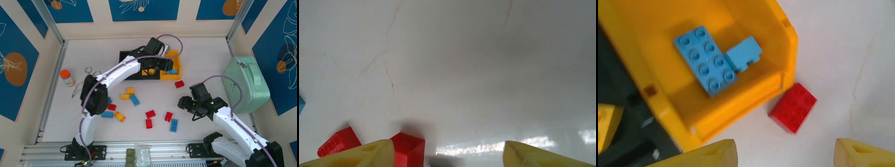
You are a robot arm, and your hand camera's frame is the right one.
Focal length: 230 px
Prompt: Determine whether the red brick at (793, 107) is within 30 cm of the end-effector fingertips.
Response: yep

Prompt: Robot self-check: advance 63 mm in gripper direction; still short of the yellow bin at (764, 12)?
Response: yep

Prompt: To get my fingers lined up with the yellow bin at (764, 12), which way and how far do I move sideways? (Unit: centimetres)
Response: 1.8 cm to the left

